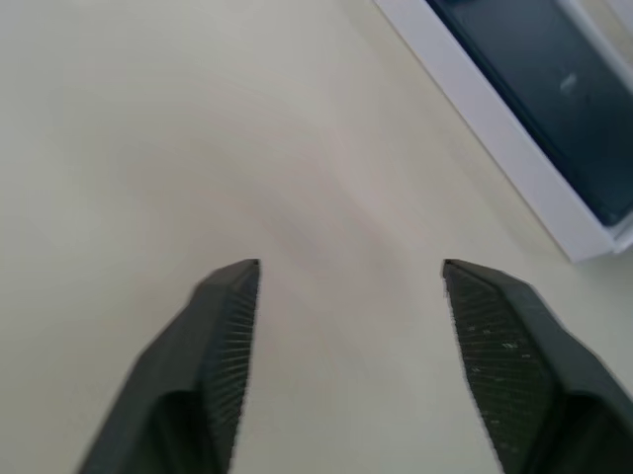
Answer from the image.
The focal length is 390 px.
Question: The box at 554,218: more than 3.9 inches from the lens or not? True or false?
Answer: true

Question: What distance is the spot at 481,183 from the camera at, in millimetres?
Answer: approximately 181 millimetres

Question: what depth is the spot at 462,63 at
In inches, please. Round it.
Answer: approximately 7 inches

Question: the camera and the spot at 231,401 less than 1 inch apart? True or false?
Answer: false

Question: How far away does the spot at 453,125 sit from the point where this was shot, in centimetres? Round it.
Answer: approximately 19 centimetres

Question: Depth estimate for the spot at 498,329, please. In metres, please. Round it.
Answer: approximately 0.07 metres

